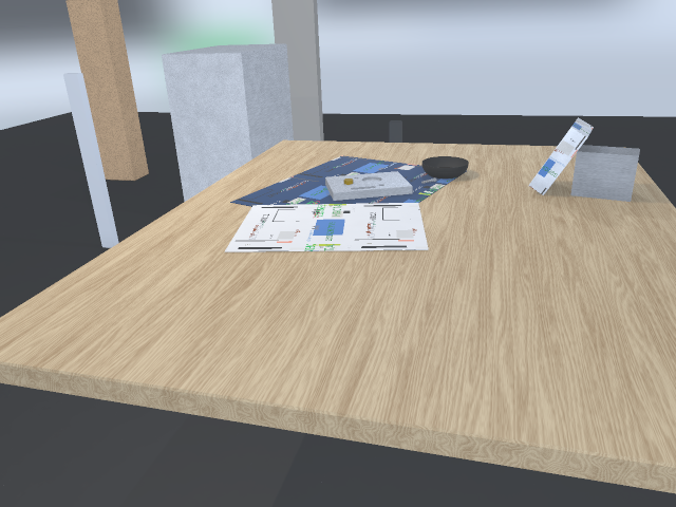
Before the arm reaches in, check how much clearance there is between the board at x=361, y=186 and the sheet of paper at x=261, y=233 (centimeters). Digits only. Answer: 2
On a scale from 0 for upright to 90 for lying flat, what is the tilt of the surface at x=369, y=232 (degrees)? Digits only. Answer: 90
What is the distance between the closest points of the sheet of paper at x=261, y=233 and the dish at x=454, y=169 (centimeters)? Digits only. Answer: 14
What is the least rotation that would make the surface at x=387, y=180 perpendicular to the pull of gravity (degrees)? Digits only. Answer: 1
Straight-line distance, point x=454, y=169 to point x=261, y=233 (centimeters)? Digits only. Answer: 43
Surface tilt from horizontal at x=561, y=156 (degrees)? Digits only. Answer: 90
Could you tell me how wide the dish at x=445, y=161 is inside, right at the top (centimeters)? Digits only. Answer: 9
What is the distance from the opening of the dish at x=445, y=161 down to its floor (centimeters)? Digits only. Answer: 2
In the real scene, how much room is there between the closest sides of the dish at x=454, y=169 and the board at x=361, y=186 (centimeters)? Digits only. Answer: 5
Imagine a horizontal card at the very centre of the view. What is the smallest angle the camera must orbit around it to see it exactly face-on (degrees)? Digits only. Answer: 66
